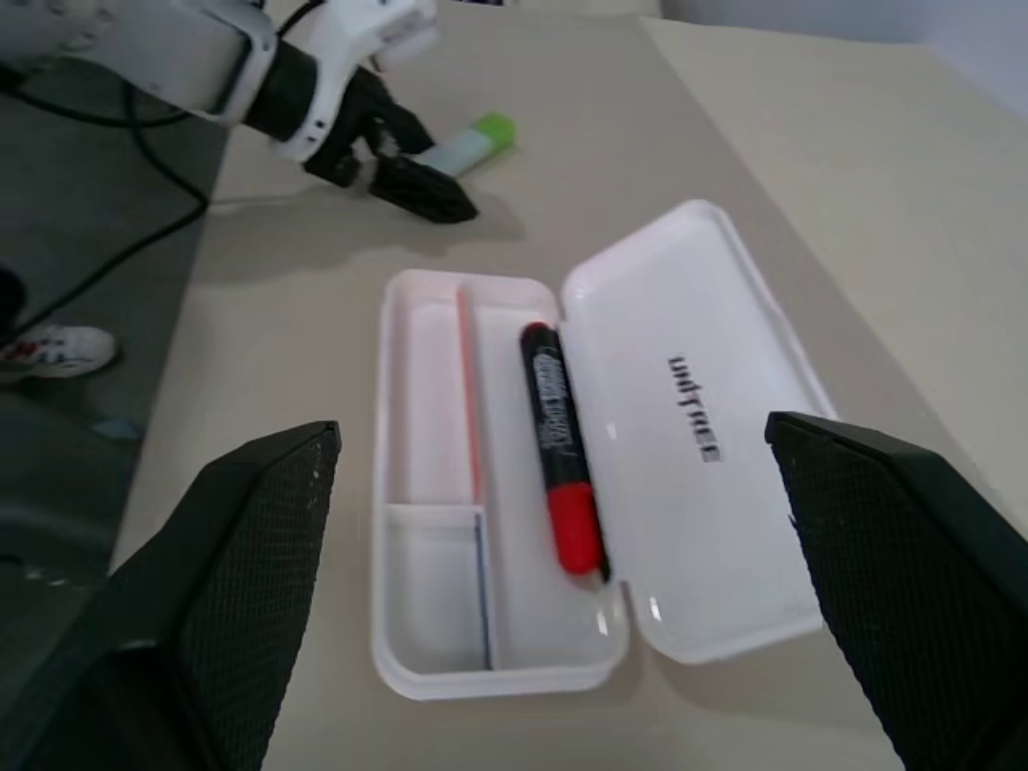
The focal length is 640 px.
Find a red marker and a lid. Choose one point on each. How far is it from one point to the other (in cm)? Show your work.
Red marker: at (562, 453), depth: about 25.6 cm
Lid: at (683, 352), depth: about 26.7 cm
Difference across the image: about 6.6 cm
Depth difference = 26.7 - 25.6 = 1.1 cm
Total distance = sqrt(difference across the image^2 + depth difference^2) = sqrt(6.6^2 + 1.1^2) = 6.7 cm
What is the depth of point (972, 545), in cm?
6.2
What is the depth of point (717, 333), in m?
0.261
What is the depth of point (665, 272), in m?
0.293
